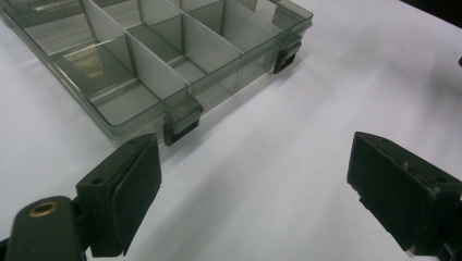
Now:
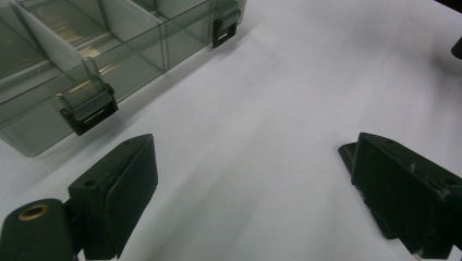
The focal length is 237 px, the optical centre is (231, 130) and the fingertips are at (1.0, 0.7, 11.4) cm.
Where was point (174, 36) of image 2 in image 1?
[249, 65]
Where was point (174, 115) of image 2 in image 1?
[243, 133]
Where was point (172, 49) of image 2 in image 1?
[244, 75]
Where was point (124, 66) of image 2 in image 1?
[210, 90]
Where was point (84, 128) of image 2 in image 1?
[173, 140]
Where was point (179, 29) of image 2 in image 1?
[254, 59]
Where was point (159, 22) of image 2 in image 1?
[241, 53]
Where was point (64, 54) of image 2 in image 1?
[163, 76]
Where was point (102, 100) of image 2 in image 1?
[194, 118]
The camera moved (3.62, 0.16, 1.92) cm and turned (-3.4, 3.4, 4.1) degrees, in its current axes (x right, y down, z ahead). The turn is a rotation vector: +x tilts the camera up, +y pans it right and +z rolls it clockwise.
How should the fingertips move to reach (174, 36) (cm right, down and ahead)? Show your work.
In image 1: (249, 65)
Lens distortion: small
Without the rotation = (249, 65) rotated by (3.4, -3.4, -4.1) degrees = (230, 49)
Shift in x = 230 − 174 = 56 px
Pixels from centre = 230 − 231 = -1 px
Depth = (focal length × move right − pixels from centre × move ahead) / shift = (237 × 3.62 − (-1) × 1.92) / 56 = (857.94 − (-1.92)) / 56 = 859.86 / 56 = 15.4 cm
Right of the camera = (x − centre x) × depth / focal length = (174 − 231) × 15.4 / 237 = -3.7 cm
Down from the camera = (y − centre y) × depth / focal length = (36 − 130) × 15.4 / 237 = -6.1 cm
From the fingertips = (right, down, depth) − fingertips = (-3.7, -6.1, 15.4) − (1.0, 0.7, 11.4) = (-4.7, -6.8, 4.0) cm
Between the fingers? no
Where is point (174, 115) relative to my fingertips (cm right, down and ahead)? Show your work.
In image 1: (243, 133)
Lens distortion: small
Without the rotation = (243, 133) rotated by (3.4, -3.4, -4.1) degrees = (229, 119)
Shift in x = 229 − 174 = 55 px
Pixels from centre = 229 − 231 = -2 px
Depth = (focal length × move right − pixels from centre × move ahead) / shift = (237 × 3.62 − (-2) × 1.92) / 55 = (857.94 − (-3.84)) / 55 = 861.78 / 55 = 15.7 cm
Right of the camera = (x − centre x) × depth / focal length = (174 − 231) × 15.7 / 237 = -3.8 cm
Down from the camera = (y − centre y) × depth / focal length = (115 − 130) × 15.7 / 237 = -1.0 cm
From the fingertips = (right, down, depth) − fingertips = (-3.8, -1.0, 15.7) − (1.0, 0.7, 11.4) = (-4.8, -1.7, 4.3) cm
Between the fingers? no
